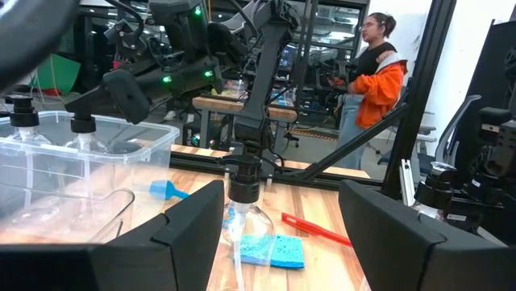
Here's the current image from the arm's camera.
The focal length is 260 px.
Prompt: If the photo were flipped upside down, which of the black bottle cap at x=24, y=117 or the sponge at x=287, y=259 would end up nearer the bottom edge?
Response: the black bottle cap

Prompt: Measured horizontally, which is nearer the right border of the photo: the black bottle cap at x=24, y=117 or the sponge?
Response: the sponge

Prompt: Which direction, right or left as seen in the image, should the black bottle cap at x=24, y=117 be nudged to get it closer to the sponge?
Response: right

